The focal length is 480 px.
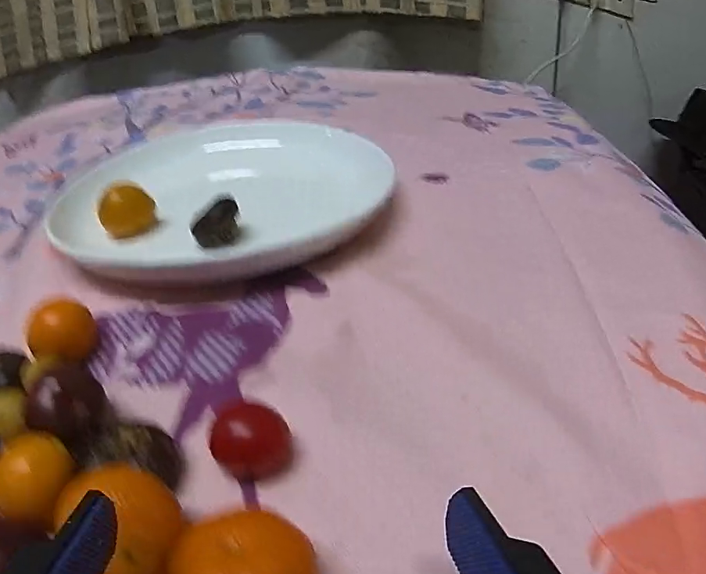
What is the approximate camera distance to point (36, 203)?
1.300 feet

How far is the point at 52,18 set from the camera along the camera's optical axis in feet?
2.764

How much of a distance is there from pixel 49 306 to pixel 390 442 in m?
0.180

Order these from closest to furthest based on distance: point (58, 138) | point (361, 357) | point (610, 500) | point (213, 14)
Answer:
point (610, 500) < point (361, 357) < point (58, 138) < point (213, 14)

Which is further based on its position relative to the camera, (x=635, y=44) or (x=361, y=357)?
(x=635, y=44)

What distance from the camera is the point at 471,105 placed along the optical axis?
0.597 meters

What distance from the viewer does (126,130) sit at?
0.537 m

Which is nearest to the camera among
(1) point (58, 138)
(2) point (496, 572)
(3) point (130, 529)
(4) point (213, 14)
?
(2) point (496, 572)

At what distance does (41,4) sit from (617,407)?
127.2 centimetres

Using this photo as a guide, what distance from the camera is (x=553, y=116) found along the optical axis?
553mm

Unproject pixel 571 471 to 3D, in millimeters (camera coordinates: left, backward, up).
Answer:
(-91, -170, -69)

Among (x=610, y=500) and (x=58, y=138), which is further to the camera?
(x=58, y=138)

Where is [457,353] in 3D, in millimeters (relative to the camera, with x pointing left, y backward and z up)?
(-51, -226, -30)

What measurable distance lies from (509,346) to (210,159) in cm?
31.0

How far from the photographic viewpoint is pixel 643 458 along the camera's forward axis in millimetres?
172

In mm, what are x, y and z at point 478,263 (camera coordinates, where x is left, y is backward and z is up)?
(-77, -287, 16)

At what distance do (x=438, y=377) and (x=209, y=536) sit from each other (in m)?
0.127

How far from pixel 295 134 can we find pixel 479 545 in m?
0.394

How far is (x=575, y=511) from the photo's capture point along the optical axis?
155 mm

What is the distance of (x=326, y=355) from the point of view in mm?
225

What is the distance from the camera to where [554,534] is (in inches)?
5.83

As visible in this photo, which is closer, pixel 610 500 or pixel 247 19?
pixel 610 500

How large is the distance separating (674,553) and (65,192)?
1.437ft
